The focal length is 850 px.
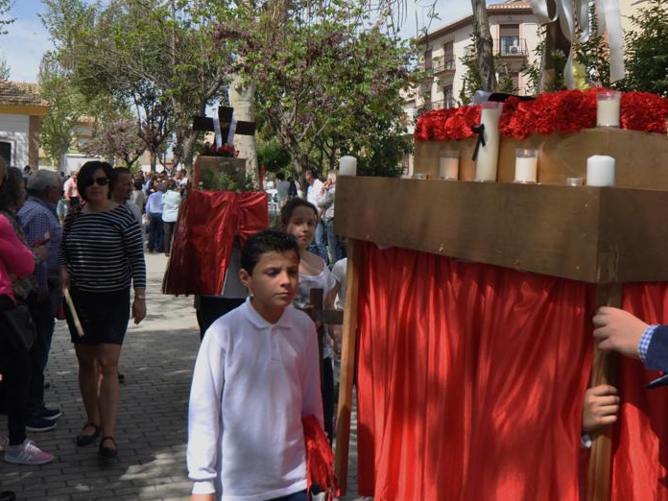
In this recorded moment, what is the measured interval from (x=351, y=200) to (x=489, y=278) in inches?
40.1

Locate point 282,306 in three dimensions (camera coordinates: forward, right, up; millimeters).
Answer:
(3216, -191, -206)

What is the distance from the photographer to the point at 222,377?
316 centimetres

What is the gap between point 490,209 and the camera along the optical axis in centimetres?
271

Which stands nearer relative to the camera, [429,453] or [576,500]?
[576,500]

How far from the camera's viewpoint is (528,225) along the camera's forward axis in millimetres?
2513

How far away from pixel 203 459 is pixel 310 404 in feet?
1.67

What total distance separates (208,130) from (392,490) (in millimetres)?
7255

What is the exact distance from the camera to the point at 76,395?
7.59 meters

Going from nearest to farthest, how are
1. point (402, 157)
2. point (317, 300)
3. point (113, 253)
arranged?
point (317, 300), point (113, 253), point (402, 157)

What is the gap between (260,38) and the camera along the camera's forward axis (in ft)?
58.7

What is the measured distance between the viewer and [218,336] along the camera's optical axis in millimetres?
3156

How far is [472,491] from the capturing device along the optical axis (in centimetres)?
279

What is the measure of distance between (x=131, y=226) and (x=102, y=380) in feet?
3.48

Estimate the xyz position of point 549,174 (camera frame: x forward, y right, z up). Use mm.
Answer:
(2723, 701, 249)

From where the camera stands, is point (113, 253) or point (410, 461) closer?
point (410, 461)

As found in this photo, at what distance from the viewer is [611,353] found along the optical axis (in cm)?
237

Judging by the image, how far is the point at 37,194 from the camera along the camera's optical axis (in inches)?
269

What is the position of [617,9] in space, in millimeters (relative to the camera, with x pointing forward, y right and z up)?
(3358, 1159, 986)

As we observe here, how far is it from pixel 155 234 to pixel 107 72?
61.7 ft

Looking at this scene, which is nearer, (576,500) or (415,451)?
(576,500)

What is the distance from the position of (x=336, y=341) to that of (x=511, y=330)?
3660 millimetres

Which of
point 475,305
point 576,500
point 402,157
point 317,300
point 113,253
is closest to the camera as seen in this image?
point 576,500
